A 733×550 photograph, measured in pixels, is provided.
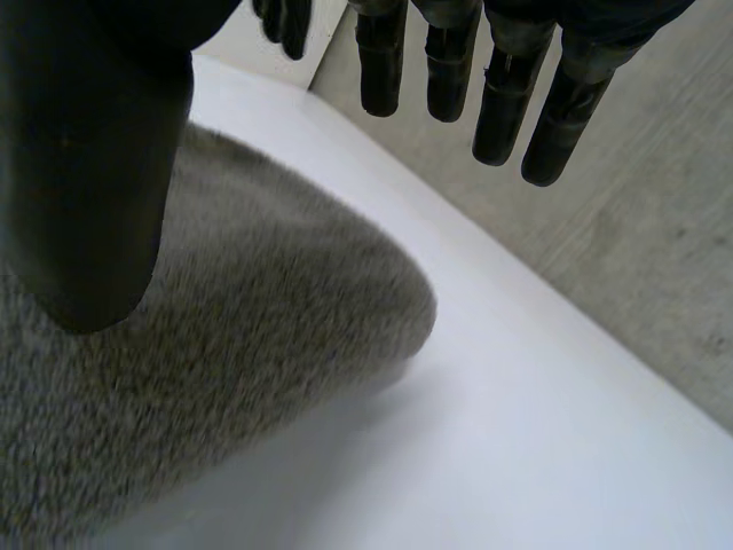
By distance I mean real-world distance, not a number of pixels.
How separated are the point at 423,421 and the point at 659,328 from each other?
0.451 metres

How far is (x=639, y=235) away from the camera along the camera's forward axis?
57.3 cm

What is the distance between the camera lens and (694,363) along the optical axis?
1.787 ft

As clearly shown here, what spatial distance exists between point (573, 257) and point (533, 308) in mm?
152

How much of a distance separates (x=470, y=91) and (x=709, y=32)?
11.71 inches

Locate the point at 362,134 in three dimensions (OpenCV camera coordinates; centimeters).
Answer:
(0.0, -24.9, 82.3)

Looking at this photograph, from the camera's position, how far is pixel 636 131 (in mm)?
569

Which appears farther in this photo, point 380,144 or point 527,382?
point 380,144

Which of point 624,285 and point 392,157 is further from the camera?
point 392,157

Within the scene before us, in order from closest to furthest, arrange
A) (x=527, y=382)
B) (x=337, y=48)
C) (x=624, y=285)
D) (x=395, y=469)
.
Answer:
(x=395, y=469) < (x=527, y=382) < (x=624, y=285) < (x=337, y=48)

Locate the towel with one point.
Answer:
[230, 379]

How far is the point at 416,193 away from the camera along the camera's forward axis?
2.212 feet

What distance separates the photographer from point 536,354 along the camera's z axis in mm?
424

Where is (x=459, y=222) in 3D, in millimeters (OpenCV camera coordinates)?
(143, -71, 665)

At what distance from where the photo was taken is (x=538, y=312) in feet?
1.727

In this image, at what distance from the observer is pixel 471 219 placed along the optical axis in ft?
2.337

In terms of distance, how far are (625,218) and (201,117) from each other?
0.530m

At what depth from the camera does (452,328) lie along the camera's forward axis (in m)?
0.379
